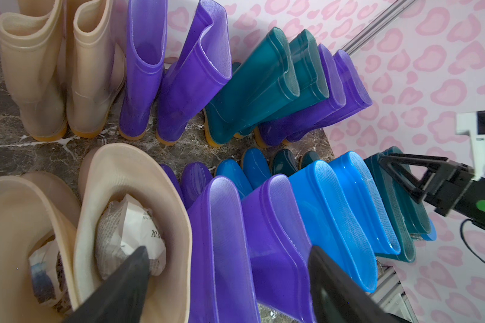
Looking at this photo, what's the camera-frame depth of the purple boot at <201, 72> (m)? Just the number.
0.288
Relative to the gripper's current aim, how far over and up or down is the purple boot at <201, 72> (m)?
left: 0.038; up: 0.040
